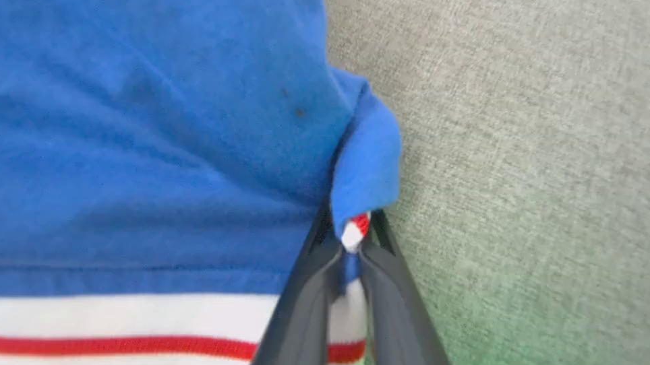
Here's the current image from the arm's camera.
Prompt: Looking at this photo, is the point at [648, 251] or the point at [543, 9] farther from where the picture was taken?
Response: the point at [543, 9]

Prompt: please estimate depth for the point at [582, 291]
Response: 9.5 centimetres

Prompt: Quick sanity check: the point at [559, 29] more than 7 centimetres out from the camera? (Y/N)
Response: Y

Prompt: From where this photo was taken, how far away is the point at [511, 213]?
Response: 10.2 centimetres

Prompt: does the point at [470, 34] sit further than 20 centimetres away from the lens
(Y/N)
Response: N

Prompt: I'm checking: the point at [565, 123] further than 5 centimetres from the camera? (Y/N)
Response: Y

